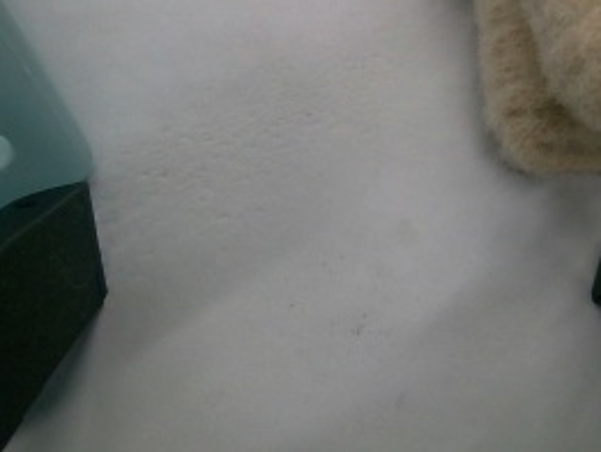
Input: Estimate the distance from the camera to pixel (81, 374). [cm] Tell me briefly.
Output: The distance between the lens and pixel (81, 374) is 8.8cm.
Input: What margin of depth does pixel (107, 86) have over pixel (24, 107) (cm)? Tell me briefly.
Output: In this image, pixel (107, 86) is behind pixel (24, 107) by roughly 3.4cm.
Input: depth check: pixel (35, 289) vs pixel (411, 314), which is farther
Use a full sentence.
Output: Seen from the camera, of pixel (35, 289) and pixel (411, 314) the further one is pixel (411, 314).
Input: Depth of pixel (242, 58) from the viewer (cm)? Tell me briefly.
Output: Pixel (242, 58) lies at roughly 11.9cm from the camera.
Input: Estimate depth: pixel (222, 127). [cm] Tell me briefly.
Output: Pixel (222, 127) has a depth from the camera of 11.0cm.
